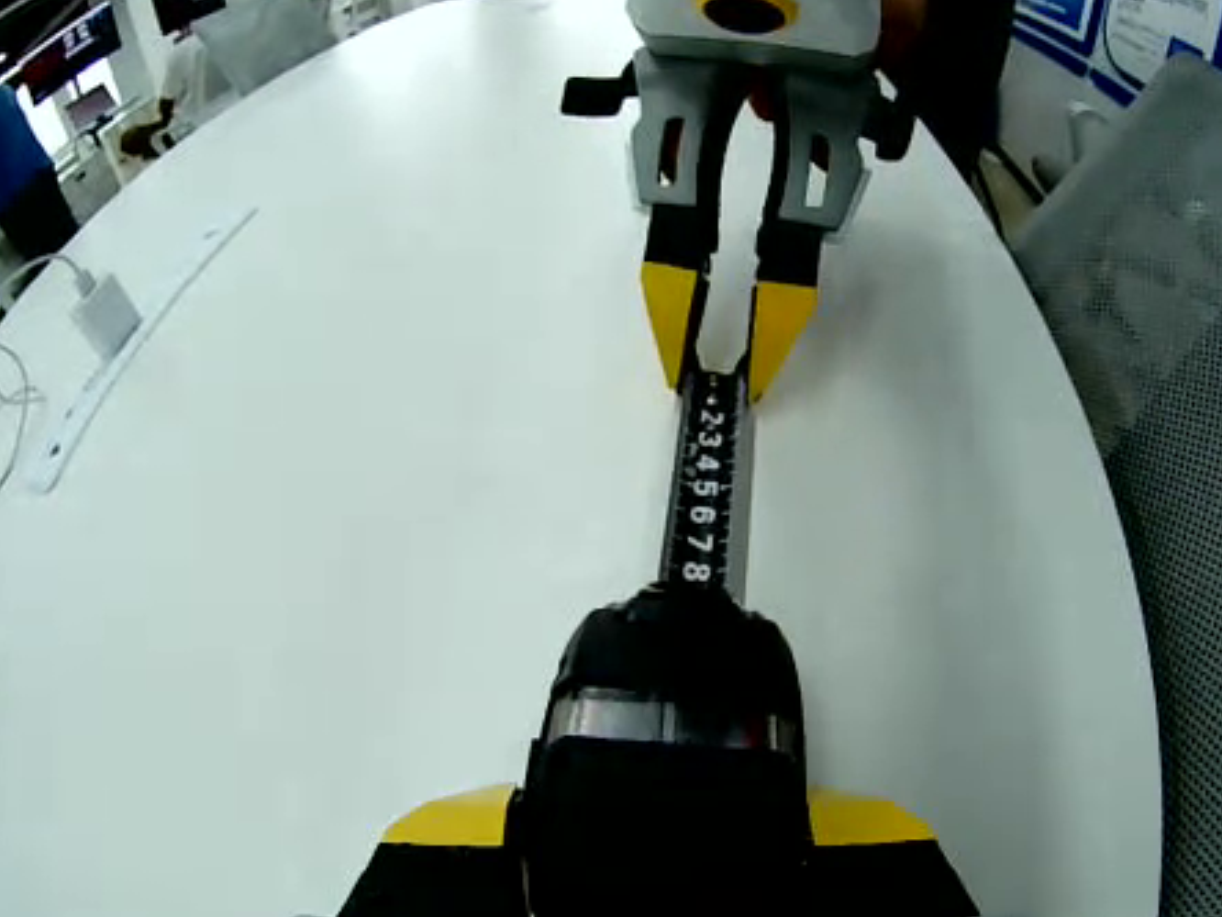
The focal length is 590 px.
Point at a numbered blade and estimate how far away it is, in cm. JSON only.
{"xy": [708, 491], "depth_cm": 19.8}
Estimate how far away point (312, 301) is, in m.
0.272
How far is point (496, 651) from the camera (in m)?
0.172
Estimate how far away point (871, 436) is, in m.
0.219
